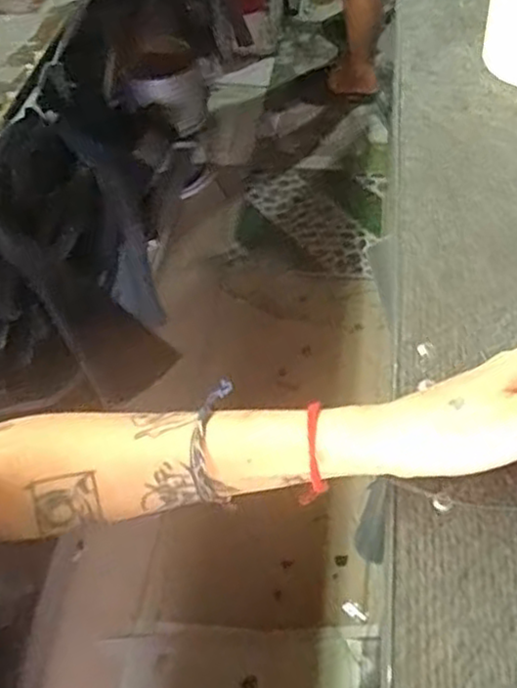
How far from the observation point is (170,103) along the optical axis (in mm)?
1788

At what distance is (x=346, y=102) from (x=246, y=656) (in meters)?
1.60

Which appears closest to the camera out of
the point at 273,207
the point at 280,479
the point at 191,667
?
the point at 280,479

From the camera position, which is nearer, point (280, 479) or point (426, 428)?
point (426, 428)

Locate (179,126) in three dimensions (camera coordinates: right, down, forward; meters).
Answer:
(-0.205, -0.569, 1.812)

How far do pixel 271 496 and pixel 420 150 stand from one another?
105.5 centimetres

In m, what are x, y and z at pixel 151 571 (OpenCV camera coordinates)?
(-0.191, 0.411, 1.439)

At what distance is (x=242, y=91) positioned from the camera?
7.707 feet

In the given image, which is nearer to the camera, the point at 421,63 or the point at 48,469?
the point at 48,469

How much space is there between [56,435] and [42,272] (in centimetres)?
75.5

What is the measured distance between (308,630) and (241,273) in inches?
32.05

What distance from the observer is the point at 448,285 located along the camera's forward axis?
0.44 m

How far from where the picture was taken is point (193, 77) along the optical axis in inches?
70.36

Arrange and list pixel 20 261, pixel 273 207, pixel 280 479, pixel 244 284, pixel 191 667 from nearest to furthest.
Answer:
pixel 280 479 → pixel 20 261 → pixel 191 667 → pixel 244 284 → pixel 273 207

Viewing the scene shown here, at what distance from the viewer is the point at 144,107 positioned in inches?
70.00

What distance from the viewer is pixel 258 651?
1337 millimetres

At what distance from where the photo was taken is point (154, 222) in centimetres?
171.2

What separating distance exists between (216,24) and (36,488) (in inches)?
78.67

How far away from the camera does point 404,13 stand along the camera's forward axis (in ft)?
2.08

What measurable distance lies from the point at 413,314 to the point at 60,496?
216 mm

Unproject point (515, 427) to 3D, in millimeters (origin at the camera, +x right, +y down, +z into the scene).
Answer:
(112, 35, 310)

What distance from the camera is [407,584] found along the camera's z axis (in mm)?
344

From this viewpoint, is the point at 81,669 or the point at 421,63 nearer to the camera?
the point at 421,63
